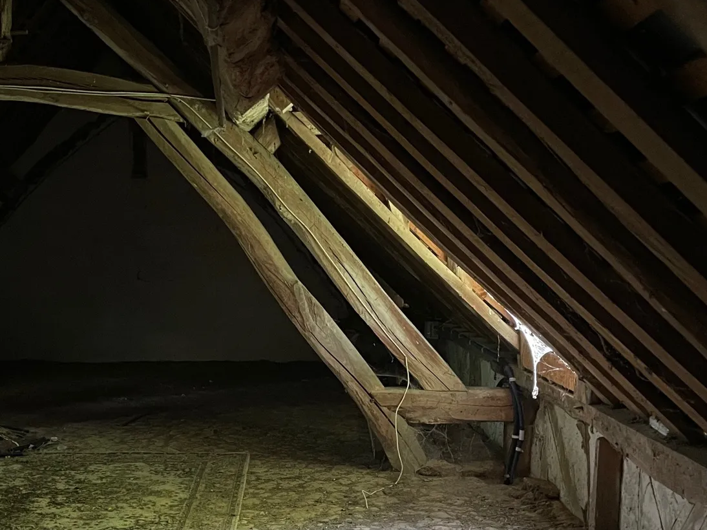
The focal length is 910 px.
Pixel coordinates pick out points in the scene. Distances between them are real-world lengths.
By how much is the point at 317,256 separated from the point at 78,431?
2.36m

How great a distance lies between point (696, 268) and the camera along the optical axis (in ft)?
5.99

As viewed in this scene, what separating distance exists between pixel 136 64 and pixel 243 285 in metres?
5.14

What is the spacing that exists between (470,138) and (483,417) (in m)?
2.83

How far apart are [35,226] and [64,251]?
0.41 m

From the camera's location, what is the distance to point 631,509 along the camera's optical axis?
3.69 m

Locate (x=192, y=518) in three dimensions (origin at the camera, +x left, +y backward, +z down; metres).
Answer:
(0.76, -4.20, 1.21)

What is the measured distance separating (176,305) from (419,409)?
5369 millimetres

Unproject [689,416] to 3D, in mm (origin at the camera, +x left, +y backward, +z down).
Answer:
(-1027, -2902, 472)

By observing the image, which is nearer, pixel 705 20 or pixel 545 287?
pixel 705 20

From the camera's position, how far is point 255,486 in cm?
485

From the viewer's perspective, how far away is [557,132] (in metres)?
1.85

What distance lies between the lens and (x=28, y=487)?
4.69m

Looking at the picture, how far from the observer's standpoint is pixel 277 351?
32.8 ft

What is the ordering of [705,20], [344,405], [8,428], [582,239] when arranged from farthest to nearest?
[344,405], [8,428], [582,239], [705,20]

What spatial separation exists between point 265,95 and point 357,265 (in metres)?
1.47

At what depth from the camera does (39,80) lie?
199 inches

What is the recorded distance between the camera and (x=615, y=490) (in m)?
3.81

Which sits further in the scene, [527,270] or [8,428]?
[8,428]

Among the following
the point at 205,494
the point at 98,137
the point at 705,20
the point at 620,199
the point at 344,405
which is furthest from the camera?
the point at 98,137

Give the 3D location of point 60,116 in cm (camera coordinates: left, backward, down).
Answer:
(307, -941, -157)

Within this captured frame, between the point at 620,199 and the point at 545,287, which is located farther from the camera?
the point at 545,287

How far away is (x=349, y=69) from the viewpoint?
2.79 meters
